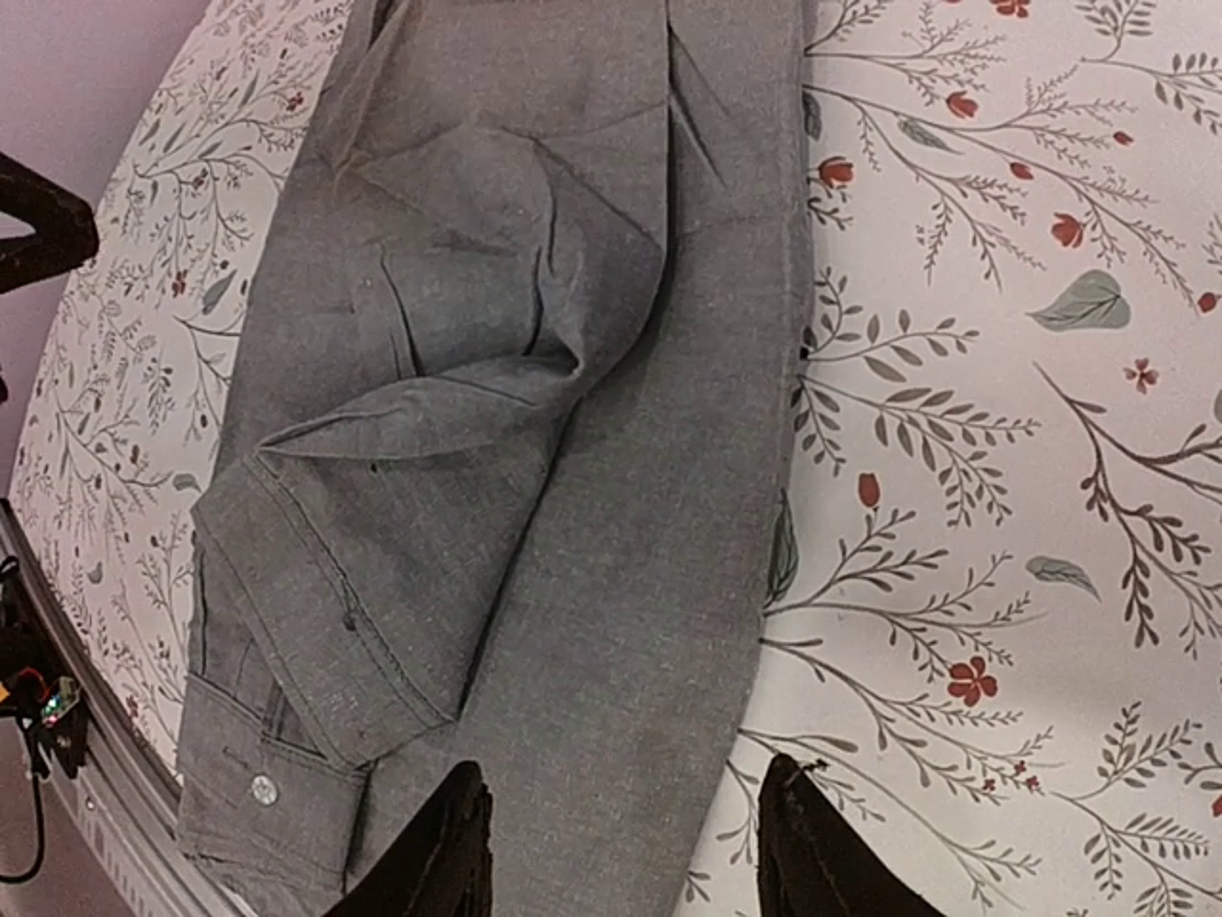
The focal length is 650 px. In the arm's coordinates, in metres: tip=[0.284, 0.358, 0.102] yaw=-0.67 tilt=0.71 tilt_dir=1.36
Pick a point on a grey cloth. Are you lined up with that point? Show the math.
Grey cloth: at (485, 511)
Where the gripper would land if lowered straight down: (730, 693)
Error right in the image ≈ -0.073 m
Error up in the image ≈ 0.055 m
Image right, in the arm's axes = (cos(yaw), sin(yaw)) = (cos(-0.67), sin(-0.67)) = (0.784, -0.621)
Image up, in the arm's axes = (-sin(yaw), cos(yaw)) = (0.621, 0.784)
Move = error right * image right + error up * image up = -0.073 * (0.784, -0.621) + 0.055 * (0.621, 0.784) = (-0.023, 0.088) m
Goal = tip + move = (0.284, 0.358) + (-0.023, 0.088) = (0.261, 0.446) m
Length of the move = sqrt((-0.023)^2 + 0.088^2) = 0.091 m
Lined up (within 0.02 m)? 0.091 >= 0.02, so no
